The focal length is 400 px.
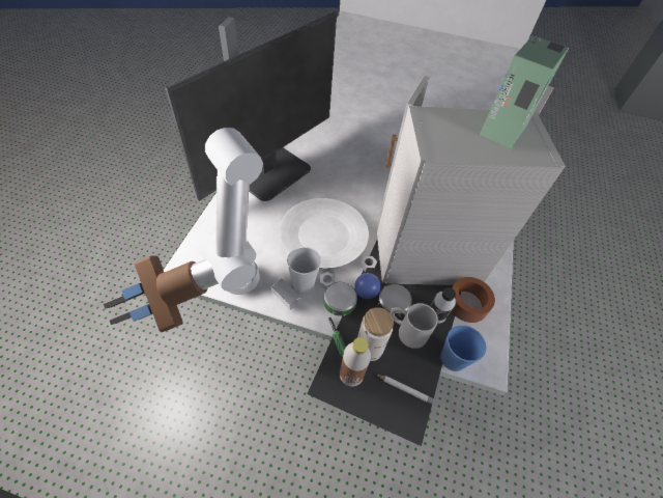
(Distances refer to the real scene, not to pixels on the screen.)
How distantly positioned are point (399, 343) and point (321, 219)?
0.434 meters

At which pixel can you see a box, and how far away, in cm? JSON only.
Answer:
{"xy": [522, 89], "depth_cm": 69.5}

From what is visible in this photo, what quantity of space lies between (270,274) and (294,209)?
0.227 m

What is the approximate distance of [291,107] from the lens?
46.70 inches

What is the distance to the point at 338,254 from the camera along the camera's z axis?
3.681ft

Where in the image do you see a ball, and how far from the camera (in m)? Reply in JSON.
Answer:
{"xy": [367, 285], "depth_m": 1.002}

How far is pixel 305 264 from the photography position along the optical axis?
3.441 feet

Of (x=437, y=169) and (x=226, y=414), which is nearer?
(x=437, y=169)

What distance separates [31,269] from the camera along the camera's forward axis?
1.747 metres

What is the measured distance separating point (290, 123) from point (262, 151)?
126 millimetres

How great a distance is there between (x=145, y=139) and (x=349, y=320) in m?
1.882

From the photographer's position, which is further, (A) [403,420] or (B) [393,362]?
(B) [393,362]

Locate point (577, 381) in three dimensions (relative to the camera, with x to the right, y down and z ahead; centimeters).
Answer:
(98.7, 53.0, 160.6)

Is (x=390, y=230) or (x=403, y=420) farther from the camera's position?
(x=390, y=230)

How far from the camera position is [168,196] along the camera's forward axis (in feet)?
6.725

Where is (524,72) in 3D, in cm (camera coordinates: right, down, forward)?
(32.6, -29.8, 67.5)

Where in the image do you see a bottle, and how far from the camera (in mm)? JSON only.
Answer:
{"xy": [443, 303], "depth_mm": 957}

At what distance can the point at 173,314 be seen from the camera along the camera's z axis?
83.6 centimetres

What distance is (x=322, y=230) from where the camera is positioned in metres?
1.172

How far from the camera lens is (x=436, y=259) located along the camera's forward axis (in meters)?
0.995
